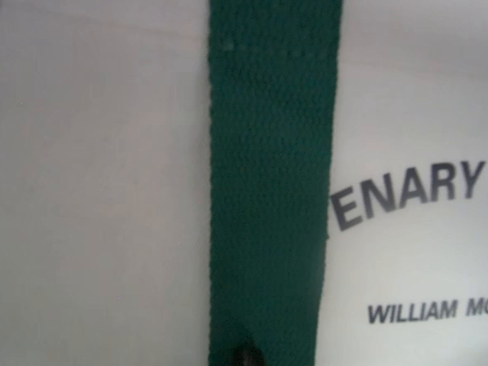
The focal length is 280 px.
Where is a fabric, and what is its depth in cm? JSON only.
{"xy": [275, 8], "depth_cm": 7.5}
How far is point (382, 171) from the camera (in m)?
0.09
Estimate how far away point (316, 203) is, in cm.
8.9
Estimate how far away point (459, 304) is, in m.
0.11
